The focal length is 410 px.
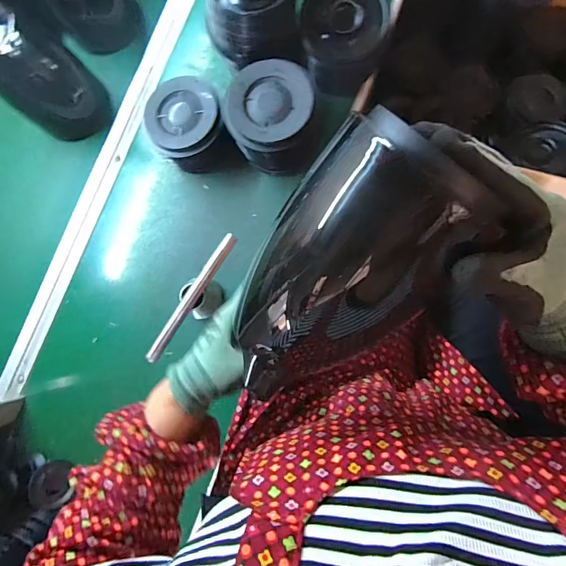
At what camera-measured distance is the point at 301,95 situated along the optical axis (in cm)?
50.1

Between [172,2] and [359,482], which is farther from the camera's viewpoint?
[172,2]

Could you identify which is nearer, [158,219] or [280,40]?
[280,40]

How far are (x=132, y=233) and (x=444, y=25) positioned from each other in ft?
2.29

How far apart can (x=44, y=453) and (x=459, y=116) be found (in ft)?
3.21

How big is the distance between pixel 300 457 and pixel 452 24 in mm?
824

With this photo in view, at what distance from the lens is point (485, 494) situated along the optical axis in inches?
10.74

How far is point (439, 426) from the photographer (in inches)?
14.06

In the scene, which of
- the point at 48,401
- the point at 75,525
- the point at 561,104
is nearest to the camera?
the point at 75,525

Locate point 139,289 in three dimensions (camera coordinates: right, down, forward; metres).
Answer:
(-0.228, 0.009, 0.632)

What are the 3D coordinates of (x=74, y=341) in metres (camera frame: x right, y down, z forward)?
(-0.327, 0.089, 0.628)

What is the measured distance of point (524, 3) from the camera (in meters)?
0.73

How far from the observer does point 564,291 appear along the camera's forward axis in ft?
0.92

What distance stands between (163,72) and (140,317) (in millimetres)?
408

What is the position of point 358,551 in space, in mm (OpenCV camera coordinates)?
(42, 153, 252)

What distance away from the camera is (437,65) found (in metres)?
0.79

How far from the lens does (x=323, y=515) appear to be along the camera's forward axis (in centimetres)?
26.9

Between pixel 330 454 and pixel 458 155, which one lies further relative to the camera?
pixel 330 454

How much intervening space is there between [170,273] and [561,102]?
33.13 inches

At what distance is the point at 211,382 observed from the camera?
0.39 meters

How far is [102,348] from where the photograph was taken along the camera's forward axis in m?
0.63

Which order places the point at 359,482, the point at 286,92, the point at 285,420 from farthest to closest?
1. the point at 286,92
2. the point at 285,420
3. the point at 359,482
